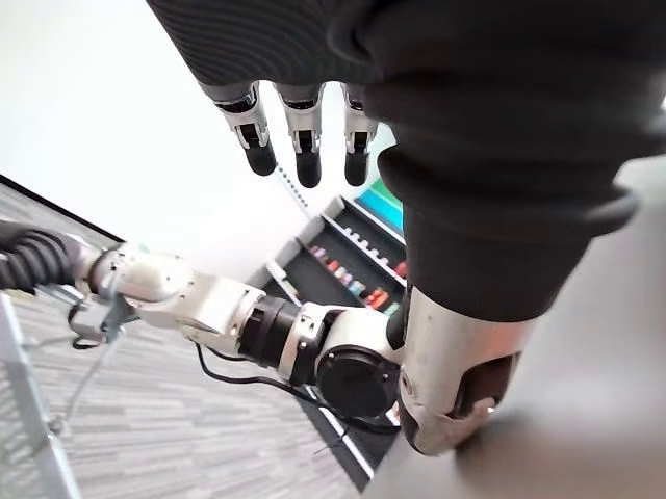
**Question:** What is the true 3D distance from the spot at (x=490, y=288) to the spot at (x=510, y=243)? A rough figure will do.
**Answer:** About 2 cm

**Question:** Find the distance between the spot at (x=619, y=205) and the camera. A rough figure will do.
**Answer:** About 8 cm

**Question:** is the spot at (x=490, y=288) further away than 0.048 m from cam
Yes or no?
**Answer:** Yes

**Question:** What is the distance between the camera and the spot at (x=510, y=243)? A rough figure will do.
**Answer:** About 9 cm

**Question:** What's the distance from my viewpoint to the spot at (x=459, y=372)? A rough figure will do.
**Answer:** About 14 cm

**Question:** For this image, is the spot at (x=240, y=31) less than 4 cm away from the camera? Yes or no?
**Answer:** No

